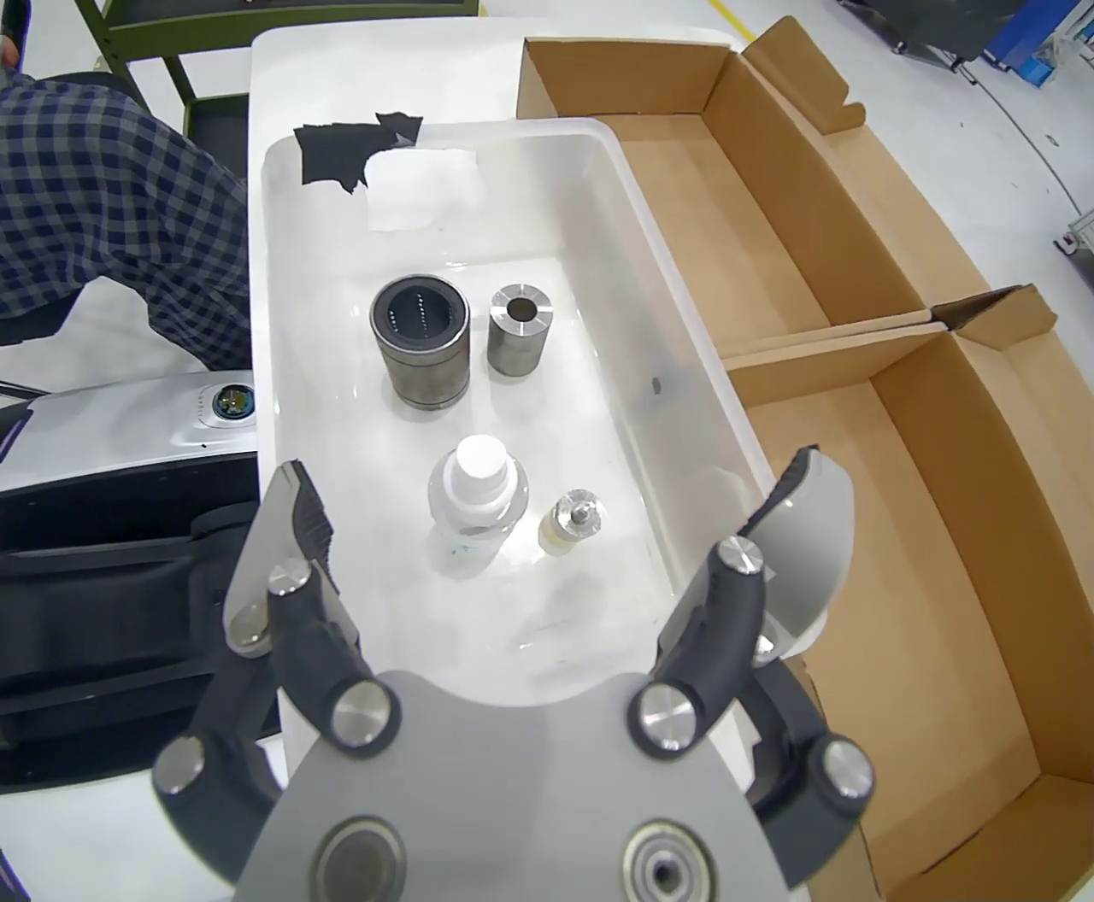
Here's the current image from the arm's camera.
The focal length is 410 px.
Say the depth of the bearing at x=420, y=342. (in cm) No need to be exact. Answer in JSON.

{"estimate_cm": 20}

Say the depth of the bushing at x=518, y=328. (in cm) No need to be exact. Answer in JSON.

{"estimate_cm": 24}

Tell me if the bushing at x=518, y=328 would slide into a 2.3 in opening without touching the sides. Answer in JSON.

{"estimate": true}

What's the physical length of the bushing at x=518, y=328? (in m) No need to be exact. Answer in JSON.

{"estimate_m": 0.06}

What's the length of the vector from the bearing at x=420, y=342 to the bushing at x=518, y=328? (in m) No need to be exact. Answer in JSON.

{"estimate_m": 0.06}

